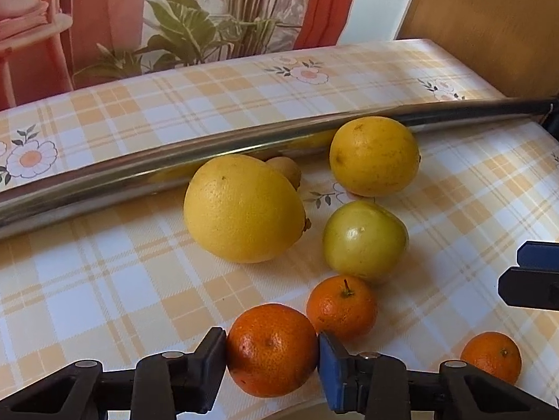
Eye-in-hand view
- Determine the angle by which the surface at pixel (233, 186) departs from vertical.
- 66 deg.
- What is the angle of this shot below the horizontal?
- 46 deg.
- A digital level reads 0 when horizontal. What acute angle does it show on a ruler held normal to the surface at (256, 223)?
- 35 deg.
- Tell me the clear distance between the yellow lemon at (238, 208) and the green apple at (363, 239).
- 13mm.
